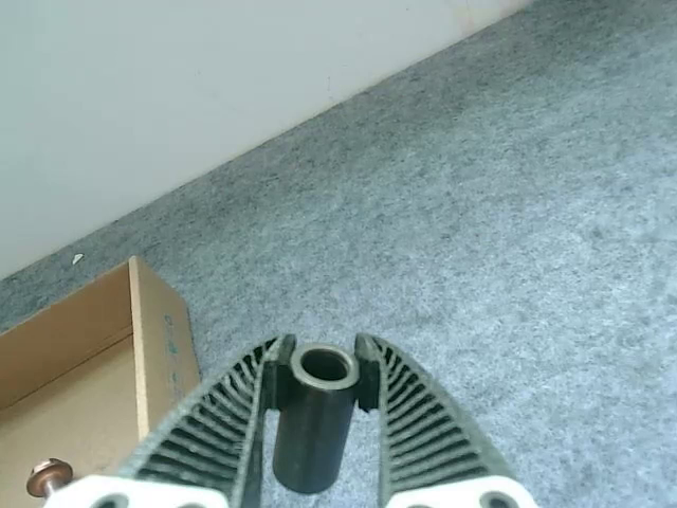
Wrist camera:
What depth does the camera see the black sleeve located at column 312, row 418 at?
113 millimetres
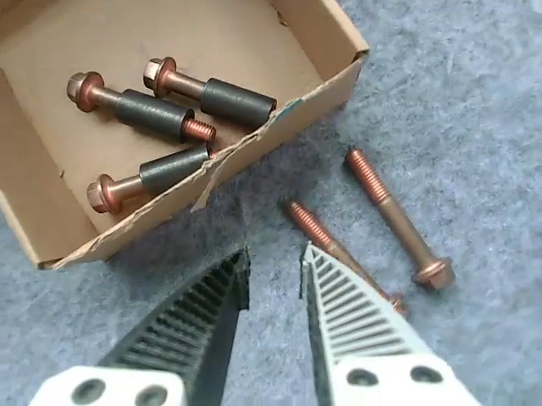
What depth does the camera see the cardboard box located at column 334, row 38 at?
164 millimetres
